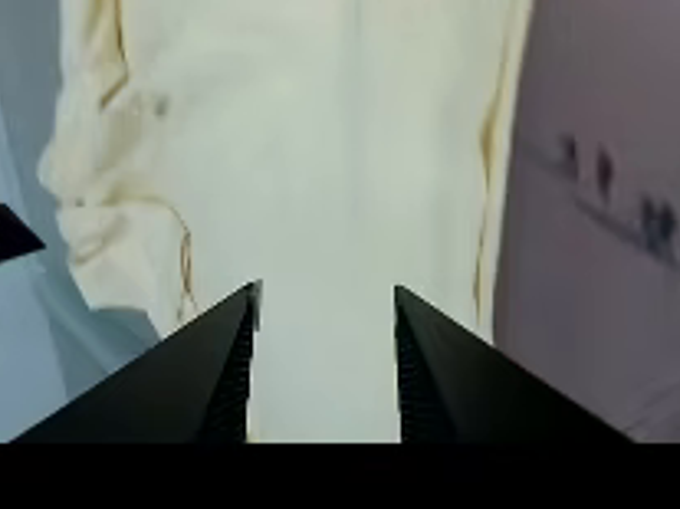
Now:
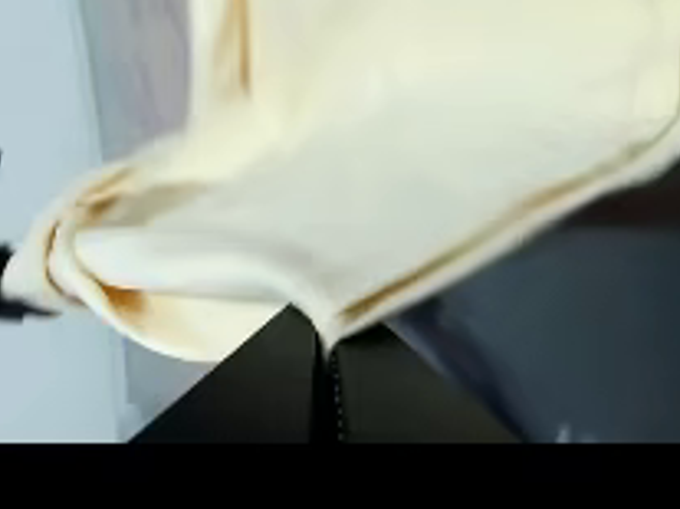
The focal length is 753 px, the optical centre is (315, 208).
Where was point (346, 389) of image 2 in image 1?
on the gripper
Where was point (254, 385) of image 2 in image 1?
on the gripper
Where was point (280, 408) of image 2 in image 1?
on the gripper
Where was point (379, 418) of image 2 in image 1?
on the gripper
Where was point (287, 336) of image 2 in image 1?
on the gripper
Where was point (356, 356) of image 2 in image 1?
on the gripper
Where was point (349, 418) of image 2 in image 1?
on the gripper
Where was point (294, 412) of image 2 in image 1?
on the gripper
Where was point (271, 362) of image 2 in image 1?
on the gripper
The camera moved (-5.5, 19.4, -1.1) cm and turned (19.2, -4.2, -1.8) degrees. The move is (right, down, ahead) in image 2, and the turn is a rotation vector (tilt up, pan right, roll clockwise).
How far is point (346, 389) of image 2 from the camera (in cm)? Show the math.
Same point in image 1: it moves with the camera, so can't triangulate
Depth ~ 14.1 cm
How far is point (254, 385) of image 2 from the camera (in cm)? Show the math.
Same point in image 1: it moves with the camera, so can't triangulate
Depth ~ 13.7 cm
